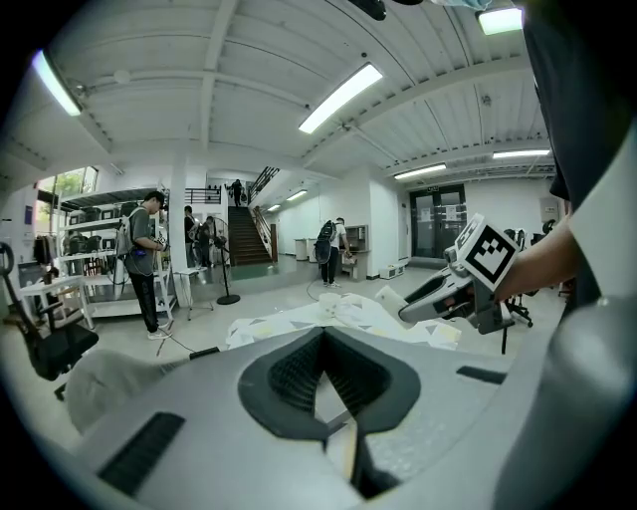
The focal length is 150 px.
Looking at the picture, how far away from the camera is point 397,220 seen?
405.8 centimetres

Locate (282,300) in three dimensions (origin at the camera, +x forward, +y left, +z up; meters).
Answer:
(2.482, 0.656, -0.802)

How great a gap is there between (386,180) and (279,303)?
13.016 feet

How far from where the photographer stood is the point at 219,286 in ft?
8.158

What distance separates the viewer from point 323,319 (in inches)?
25.45

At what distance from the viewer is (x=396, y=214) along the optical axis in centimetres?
401.9

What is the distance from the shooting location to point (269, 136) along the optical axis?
7.424 ft

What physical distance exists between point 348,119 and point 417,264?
14.776 feet

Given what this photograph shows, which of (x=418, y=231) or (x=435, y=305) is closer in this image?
(x=435, y=305)

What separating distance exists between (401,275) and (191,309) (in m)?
4.564

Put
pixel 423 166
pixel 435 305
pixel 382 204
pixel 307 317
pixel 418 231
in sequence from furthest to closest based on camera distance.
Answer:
pixel 418 231 > pixel 382 204 > pixel 423 166 > pixel 307 317 > pixel 435 305

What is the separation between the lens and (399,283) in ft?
10.064

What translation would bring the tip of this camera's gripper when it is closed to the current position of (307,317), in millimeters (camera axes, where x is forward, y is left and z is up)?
(553, 69, -241)

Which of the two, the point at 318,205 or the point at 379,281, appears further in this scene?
the point at 318,205

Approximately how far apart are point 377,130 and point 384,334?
9.985ft

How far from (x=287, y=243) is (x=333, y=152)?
3572mm

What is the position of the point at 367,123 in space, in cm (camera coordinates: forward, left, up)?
(174.1, -69.3, 191.6)

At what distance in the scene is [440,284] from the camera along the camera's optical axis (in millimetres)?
217

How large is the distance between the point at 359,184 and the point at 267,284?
10.427 feet

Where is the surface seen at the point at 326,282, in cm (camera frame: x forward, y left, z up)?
(306.0, -13.6, -59.2)

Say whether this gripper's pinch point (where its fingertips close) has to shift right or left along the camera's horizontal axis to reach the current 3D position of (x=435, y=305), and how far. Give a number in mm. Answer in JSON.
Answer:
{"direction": "right", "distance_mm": 156}

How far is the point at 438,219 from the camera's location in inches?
156.93

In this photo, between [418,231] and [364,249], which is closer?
[364,249]

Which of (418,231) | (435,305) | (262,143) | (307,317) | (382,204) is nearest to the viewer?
(435,305)

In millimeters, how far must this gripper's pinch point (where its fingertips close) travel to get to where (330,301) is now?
570

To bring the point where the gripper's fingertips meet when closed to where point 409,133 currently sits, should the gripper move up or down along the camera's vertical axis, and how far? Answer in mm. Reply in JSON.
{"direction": "up", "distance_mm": 2251}

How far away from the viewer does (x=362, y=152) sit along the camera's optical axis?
9.316 ft
